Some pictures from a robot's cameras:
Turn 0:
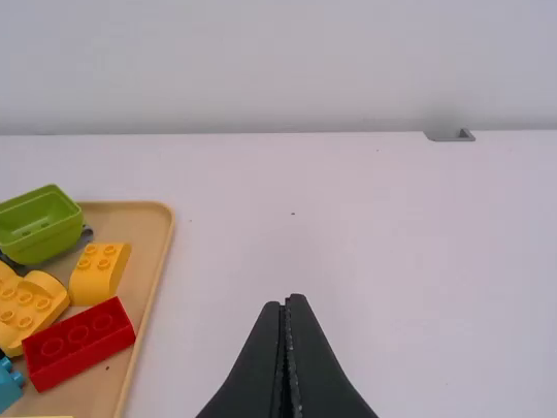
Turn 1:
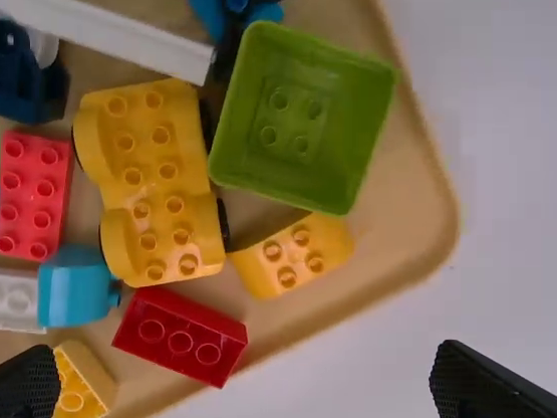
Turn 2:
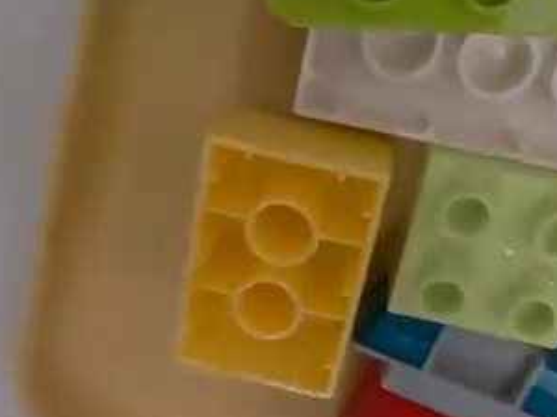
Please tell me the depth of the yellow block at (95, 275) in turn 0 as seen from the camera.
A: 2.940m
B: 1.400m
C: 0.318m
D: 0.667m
C
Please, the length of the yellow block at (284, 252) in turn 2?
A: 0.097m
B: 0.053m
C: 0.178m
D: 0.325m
B
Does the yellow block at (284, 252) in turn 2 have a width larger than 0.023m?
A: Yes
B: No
A
